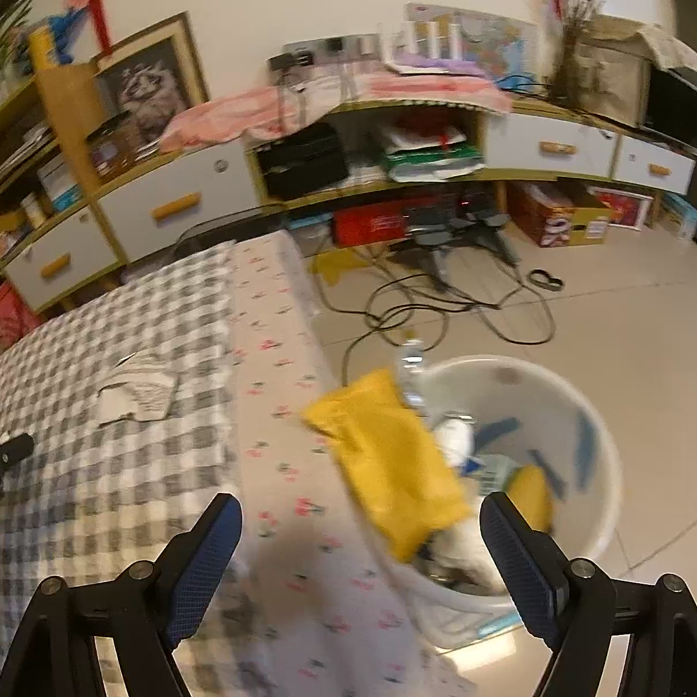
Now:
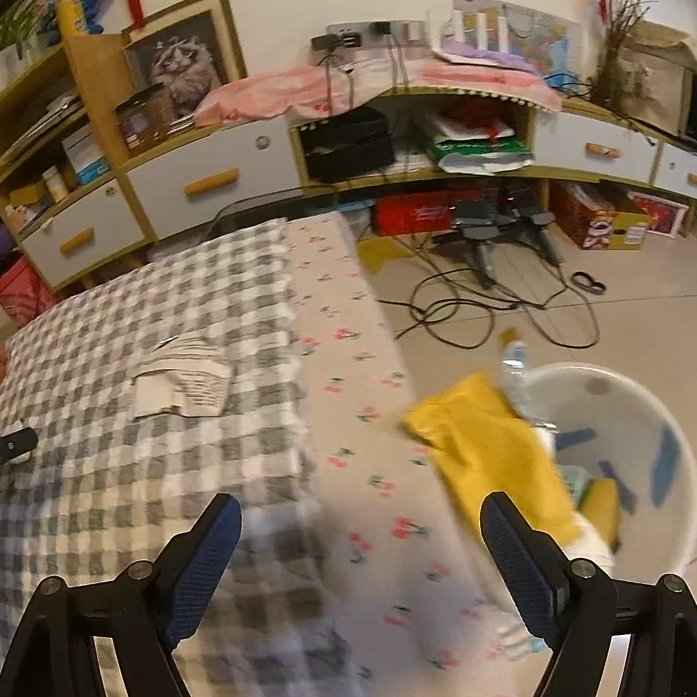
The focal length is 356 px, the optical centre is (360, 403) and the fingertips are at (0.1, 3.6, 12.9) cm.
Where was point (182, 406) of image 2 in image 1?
[137, 413]
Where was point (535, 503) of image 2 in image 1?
[420, 485]
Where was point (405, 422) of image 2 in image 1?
[308, 417]
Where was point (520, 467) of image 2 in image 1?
[408, 453]
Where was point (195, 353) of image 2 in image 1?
[147, 368]
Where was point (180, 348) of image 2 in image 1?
[135, 364]
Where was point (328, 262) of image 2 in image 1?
[263, 280]
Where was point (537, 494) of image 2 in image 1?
[422, 477]
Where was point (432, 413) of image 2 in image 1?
[333, 408]
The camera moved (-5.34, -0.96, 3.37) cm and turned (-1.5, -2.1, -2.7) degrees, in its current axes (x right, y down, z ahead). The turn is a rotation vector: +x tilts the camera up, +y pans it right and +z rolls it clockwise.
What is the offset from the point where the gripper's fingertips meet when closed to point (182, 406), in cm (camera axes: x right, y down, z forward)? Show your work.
Match in image 1: (137, 413)
Lens distortion: too large to triangulate
Depth ≈ 23.4 cm
Right of the camera ≈ -12.9 cm
Down from the camera ≈ 0.2 cm
Offset = (right, down, depth) - fingertips = (-12.9, 0.2, 23.4) - (0.1, 3.6, 12.9) = (-13.0, -3.4, 10.5) cm
Is that point where the fingertips would close? no
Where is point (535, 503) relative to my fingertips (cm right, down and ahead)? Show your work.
Match in image 1: (420, 485)
Lens distortion: too large to triangulate
Depth ≈ 16.9 cm
Right of the camera ≈ 9.4 cm
Down from the camera ≈ 5.4 cm
Offset = (right, down, depth) - fingertips = (9.4, 5.4, 16.9) - (0.1, 3.6, 12.9) = (9.3, 1.8, 4.0) cm
Is that point where the fingertips would close? no
